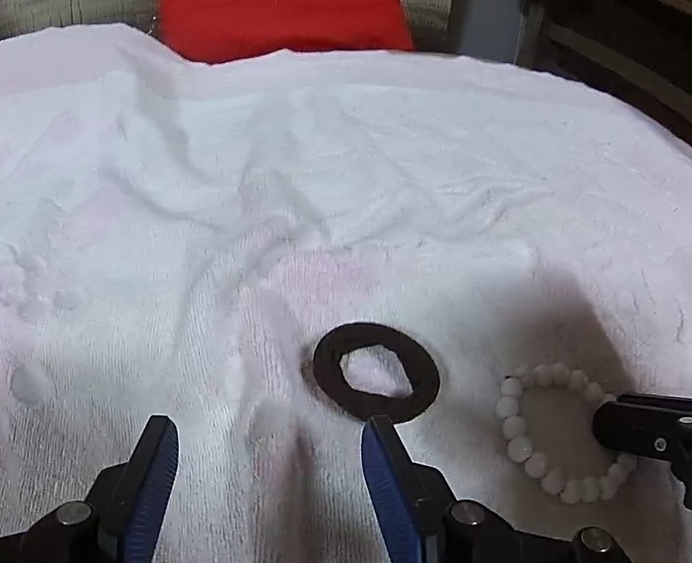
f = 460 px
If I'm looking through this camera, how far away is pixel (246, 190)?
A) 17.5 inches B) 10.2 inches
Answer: B) 10.2 inches
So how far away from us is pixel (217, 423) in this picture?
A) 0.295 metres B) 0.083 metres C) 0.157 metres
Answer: C) 0.157 metres
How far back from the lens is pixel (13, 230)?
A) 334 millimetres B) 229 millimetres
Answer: B) 229 millimetres
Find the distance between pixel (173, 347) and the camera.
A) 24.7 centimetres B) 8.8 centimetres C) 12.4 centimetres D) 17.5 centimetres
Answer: D) 17.5 centimetres
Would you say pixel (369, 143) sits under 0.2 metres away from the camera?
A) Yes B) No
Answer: B) No
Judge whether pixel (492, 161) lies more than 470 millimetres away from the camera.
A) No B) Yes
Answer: A) No
